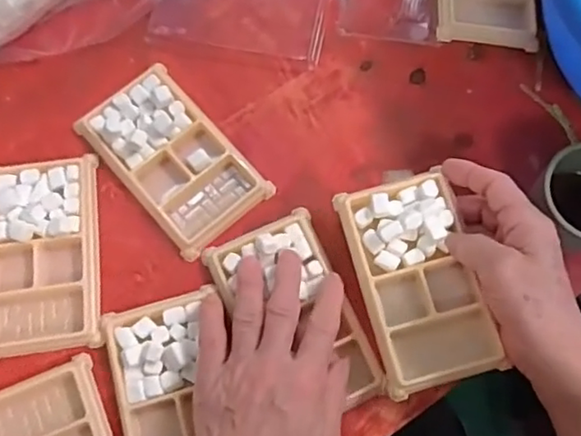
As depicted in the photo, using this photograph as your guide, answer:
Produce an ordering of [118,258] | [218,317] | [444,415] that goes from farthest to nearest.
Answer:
[444,415], [118,258], [218,317]

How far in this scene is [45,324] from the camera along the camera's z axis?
1.360 ft

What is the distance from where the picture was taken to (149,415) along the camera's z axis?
0.396 metres

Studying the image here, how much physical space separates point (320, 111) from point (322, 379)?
8.05 inches

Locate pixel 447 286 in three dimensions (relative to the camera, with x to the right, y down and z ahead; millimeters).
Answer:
(103, 45, 388)

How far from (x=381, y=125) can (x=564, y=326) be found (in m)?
0.202

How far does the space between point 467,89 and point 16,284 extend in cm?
36.1

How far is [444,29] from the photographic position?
1.481ft

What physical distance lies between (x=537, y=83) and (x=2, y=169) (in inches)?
16.02

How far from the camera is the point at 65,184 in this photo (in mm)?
434

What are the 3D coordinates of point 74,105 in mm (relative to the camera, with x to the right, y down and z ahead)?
(-162, -84, 459)

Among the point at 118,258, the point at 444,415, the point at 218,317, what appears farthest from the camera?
the point at 444,415

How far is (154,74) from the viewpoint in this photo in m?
0.462

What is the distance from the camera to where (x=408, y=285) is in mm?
388

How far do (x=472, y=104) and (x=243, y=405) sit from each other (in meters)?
0.281

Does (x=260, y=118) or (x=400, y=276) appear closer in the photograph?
(x=400, y=276)

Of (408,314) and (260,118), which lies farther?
(260,118)

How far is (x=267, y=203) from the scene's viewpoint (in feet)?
1.437

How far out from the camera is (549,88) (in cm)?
46.1

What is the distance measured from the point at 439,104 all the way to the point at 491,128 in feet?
0.143

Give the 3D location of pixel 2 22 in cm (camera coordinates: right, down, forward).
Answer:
(-21.2, -14.3, 45.0)

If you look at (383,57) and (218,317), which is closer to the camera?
(218,317)

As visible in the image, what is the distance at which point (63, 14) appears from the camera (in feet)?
1.583
